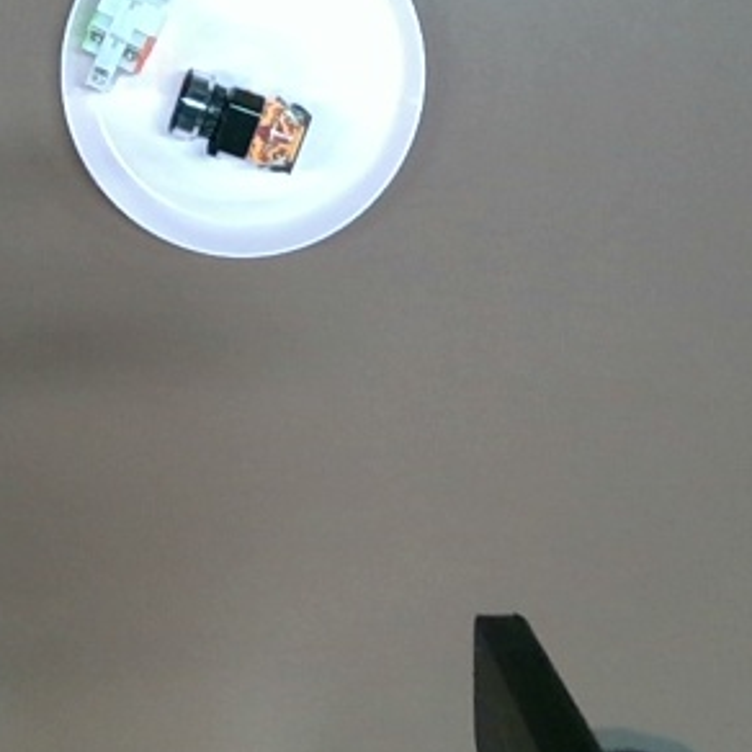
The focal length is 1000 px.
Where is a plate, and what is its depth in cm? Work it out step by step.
Pixel: (294, 11)
Opposite edges: (63, 72), (423, 72)
Apparent size = 423 - 63 = 360 px
Physical size ≈ 18.3 cm
Depth = focal length * physical size / apparent size = 1000 * 18.3 / 360 = 50.8 cm
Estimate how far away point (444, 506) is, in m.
0.577
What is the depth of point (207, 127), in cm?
49.8
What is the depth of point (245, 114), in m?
0.495
